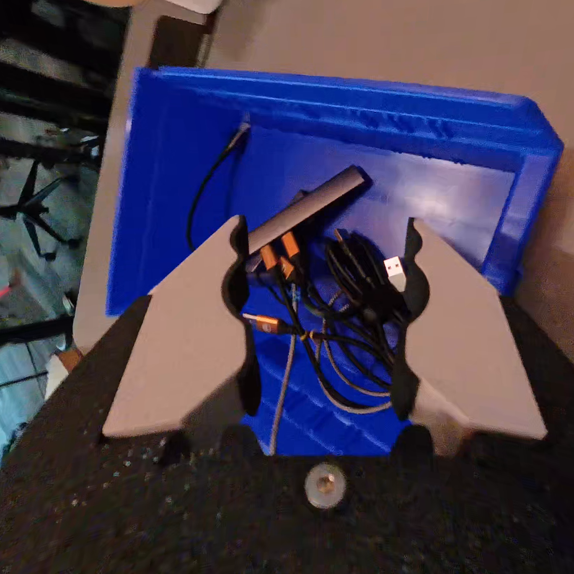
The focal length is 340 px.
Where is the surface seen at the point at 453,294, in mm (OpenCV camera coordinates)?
(46, 2, 88)

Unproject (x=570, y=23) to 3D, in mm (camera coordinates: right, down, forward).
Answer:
(167, -155, 165)

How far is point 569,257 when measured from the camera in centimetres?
18.3

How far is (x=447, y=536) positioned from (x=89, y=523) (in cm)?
5.0

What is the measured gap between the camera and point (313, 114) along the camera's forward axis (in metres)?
0.219

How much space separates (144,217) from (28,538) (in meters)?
0.294

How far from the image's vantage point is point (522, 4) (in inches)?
7.00

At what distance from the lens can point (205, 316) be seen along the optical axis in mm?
89

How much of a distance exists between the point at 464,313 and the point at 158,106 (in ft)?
0.965

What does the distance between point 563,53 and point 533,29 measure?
0.98 inches

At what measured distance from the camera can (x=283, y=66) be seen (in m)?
0.299

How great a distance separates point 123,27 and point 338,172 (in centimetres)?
205.7

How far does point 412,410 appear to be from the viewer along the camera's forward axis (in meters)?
0.074

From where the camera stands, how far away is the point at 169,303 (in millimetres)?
94

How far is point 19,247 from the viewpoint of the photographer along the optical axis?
297.9 centimetres

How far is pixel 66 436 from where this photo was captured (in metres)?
0.068

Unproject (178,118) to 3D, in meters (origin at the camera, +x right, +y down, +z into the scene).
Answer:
(-0.093, -0.148, 0.294)

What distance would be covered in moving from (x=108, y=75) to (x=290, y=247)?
1970 millimetres
